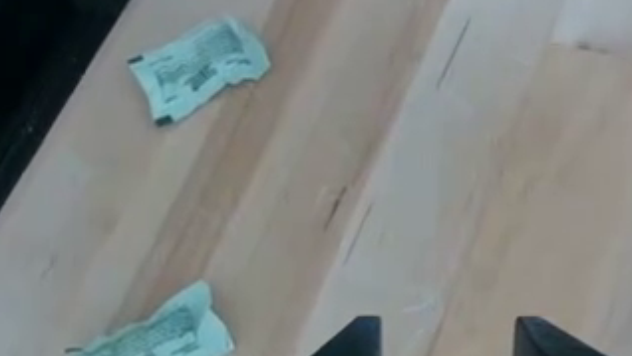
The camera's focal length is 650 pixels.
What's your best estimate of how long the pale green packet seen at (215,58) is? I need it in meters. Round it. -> Looks like 0.05 m.
